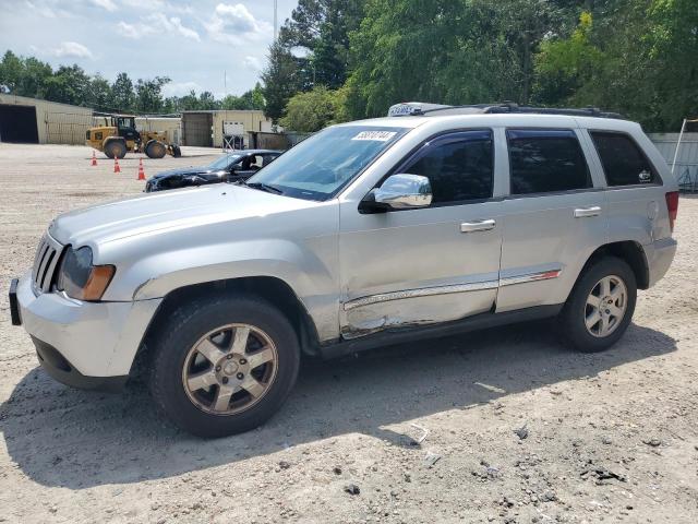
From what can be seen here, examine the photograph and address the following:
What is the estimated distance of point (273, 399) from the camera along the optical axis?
136 inches

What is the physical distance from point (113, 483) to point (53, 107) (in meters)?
65.2

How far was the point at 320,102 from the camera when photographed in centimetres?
4834

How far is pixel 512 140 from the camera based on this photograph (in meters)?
4.26

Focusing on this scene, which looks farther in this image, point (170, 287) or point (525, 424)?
point (525, 424)

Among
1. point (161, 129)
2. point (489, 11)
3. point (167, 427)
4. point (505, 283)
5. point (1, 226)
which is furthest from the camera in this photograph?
point (161, 129)

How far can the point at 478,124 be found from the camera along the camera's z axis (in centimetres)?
415

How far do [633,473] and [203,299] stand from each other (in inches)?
99.7

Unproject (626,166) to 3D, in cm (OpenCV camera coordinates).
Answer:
(232, -80, 485)

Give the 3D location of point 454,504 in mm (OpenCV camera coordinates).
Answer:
(516, 1189, 2846)

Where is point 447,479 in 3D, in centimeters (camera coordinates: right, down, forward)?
(52, 114, 304)

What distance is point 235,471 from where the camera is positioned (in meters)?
3.08

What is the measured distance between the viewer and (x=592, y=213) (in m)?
4.52

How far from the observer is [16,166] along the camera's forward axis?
27531 millimetres

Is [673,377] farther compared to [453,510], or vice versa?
[673,377]

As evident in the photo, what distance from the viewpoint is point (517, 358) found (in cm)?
471

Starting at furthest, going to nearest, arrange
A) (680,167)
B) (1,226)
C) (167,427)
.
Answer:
1. (680,167)
2. (1,226)
3. (167,427)

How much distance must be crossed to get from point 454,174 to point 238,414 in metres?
2.13

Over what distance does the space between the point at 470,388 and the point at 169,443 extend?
2066mm

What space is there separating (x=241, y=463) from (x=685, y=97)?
25319mm

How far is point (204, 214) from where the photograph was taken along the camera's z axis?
3387mm

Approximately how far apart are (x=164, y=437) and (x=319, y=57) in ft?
193

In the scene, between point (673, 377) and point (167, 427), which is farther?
point (673, 377)
